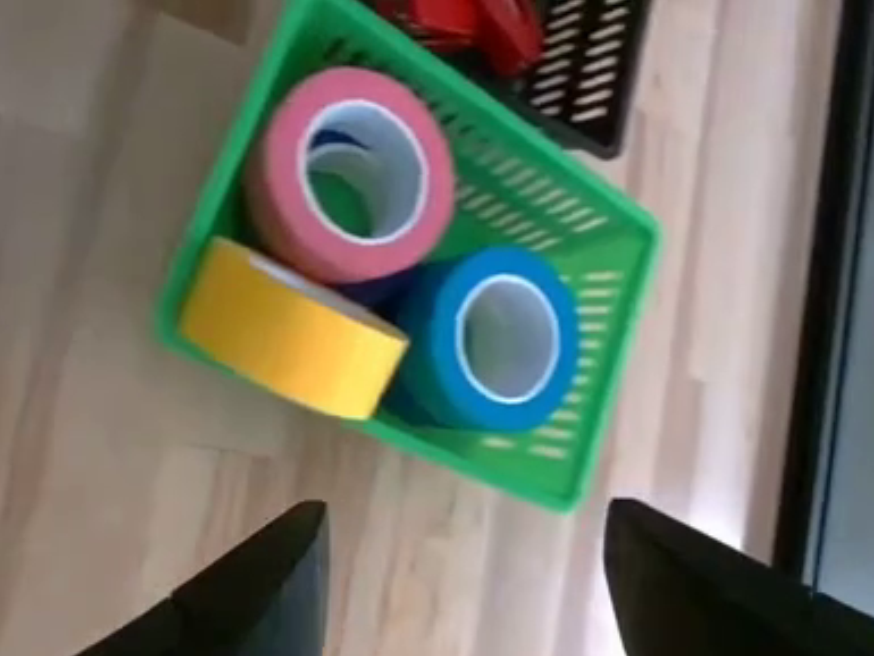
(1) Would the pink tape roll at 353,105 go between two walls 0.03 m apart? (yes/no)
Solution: no
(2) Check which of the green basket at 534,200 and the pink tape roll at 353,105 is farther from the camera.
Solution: The green basket is further.
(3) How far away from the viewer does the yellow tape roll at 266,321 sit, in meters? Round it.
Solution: It's about 0.18 m away.
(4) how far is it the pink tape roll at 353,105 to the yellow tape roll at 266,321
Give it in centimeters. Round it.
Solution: Somewhere around 8 cm.
